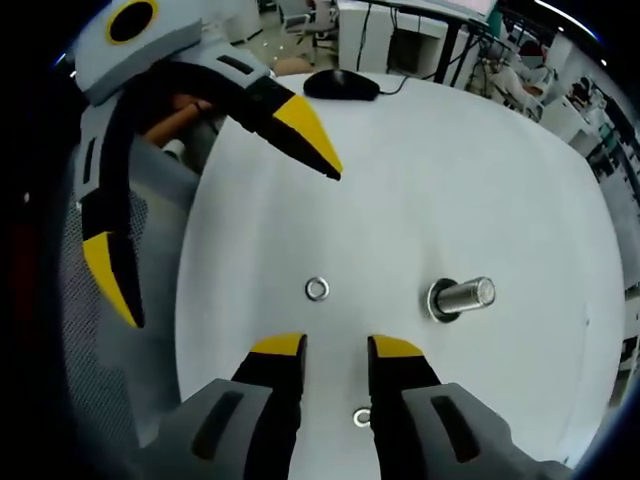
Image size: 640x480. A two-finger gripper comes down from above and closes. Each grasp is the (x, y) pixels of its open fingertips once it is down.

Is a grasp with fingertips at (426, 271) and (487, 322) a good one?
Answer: Yes

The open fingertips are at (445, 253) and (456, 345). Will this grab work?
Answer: Yes

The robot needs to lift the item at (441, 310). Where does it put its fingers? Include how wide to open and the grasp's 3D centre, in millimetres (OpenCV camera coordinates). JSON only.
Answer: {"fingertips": [[452, 269], [461, 326]], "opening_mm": 41, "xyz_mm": [89, 37, 122]}

